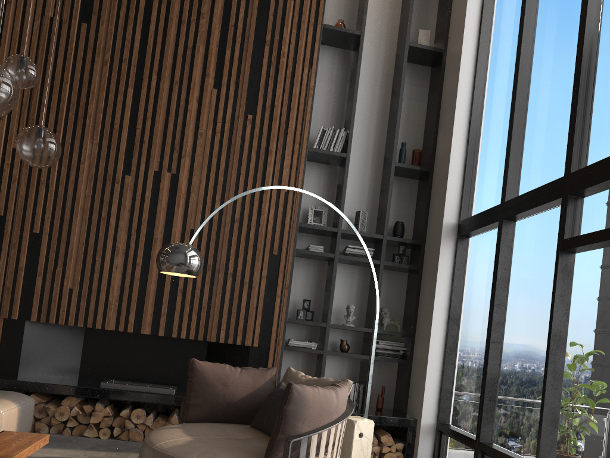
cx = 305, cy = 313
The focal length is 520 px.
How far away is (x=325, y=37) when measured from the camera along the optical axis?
5.79 meters

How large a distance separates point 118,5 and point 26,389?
3816 millimetres

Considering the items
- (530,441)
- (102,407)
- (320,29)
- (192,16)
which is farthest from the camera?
(320,29)

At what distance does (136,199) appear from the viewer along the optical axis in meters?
5.09

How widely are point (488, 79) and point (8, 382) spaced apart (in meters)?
5.51

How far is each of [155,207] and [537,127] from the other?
3534mm

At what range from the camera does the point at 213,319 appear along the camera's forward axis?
5205 mm

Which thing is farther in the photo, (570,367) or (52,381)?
(570,367)

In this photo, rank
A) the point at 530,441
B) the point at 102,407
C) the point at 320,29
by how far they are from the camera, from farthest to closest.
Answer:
the point at 320,29 > the point at 102,407 > the point at 530,441

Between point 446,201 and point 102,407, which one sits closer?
point 102,407

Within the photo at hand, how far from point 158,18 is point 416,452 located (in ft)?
16.6

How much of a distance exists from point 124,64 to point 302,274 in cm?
276

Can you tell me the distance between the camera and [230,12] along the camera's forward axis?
5.31 meters

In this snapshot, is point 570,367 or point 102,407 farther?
point 570,367

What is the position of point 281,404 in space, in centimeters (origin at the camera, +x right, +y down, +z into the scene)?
(-14, 55, 317)

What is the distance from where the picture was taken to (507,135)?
479cm

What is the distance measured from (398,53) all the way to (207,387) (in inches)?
174

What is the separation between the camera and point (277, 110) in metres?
5.32

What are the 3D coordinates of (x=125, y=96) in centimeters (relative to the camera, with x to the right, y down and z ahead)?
(-177, -214, 513)

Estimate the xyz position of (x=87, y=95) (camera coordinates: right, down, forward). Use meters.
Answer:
(-2.12, -2.13, 5.07)

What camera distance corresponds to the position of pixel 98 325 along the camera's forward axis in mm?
5018

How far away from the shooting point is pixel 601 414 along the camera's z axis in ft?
21.2

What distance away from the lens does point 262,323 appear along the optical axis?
529 centimetres
